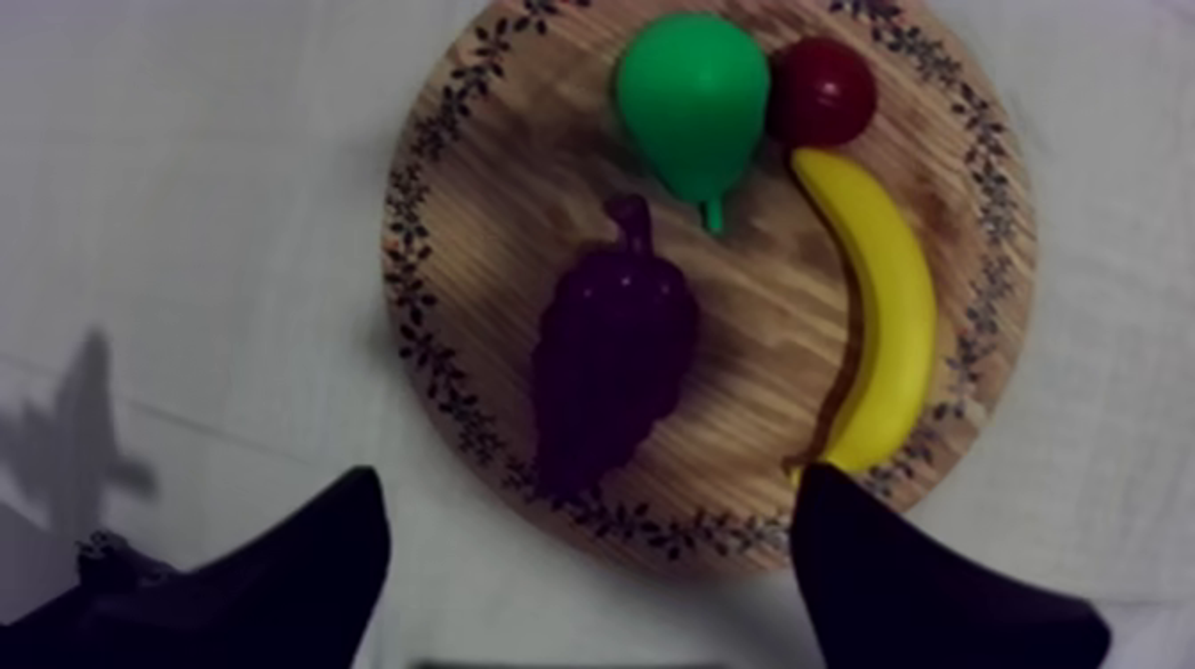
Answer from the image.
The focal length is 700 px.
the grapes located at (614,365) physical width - 6.2 cm
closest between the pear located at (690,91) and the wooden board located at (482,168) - the pear
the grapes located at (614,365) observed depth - 27.0 cm
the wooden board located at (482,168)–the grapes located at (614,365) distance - 11.4 cm
